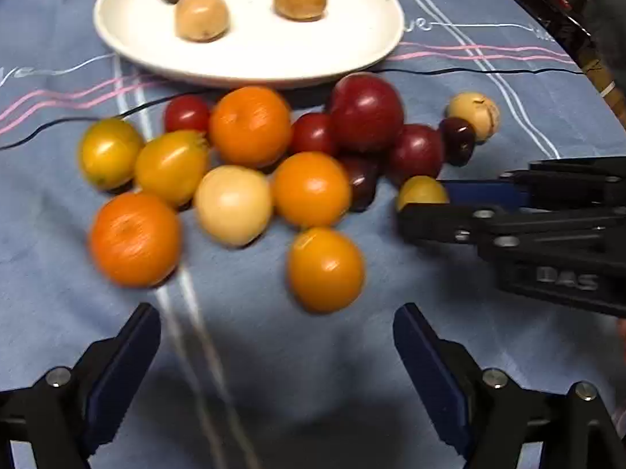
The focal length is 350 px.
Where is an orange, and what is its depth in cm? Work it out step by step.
Location: (325, 270)
Edge pixels: (326, 227), (326, 314)
Size in the image = 314 - 227 = 87 px
True size ≈ 3.9 cm
Distance = focal length × true size / size in the image = 350 × 3.9 / 87 = 15.7 cm
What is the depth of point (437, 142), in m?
0.183
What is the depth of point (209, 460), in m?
0.123
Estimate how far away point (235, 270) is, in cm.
17.3
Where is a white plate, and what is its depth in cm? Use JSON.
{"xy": [355, 44], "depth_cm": 25.4}
